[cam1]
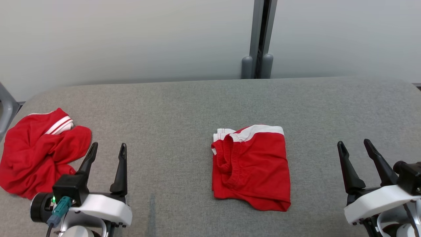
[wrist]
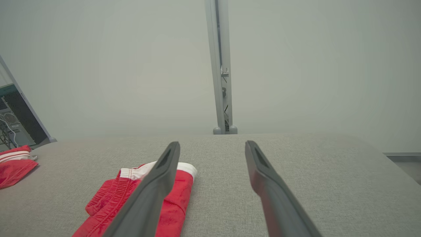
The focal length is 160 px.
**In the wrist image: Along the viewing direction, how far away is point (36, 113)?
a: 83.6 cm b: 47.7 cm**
a

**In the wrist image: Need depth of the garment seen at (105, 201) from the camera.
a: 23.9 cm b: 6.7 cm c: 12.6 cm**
a

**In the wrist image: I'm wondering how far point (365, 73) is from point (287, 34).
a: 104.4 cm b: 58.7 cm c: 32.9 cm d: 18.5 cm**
c

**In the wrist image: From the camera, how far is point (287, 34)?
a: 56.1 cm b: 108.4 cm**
a

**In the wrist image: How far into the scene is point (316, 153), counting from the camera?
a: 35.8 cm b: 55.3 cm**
a

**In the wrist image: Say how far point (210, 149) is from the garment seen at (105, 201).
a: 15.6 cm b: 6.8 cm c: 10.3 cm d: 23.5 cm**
d

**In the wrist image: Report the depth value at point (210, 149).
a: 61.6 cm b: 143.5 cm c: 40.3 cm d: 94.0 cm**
c

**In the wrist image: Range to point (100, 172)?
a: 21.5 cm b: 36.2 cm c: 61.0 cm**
b

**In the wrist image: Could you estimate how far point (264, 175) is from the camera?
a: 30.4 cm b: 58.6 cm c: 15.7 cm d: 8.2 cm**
d

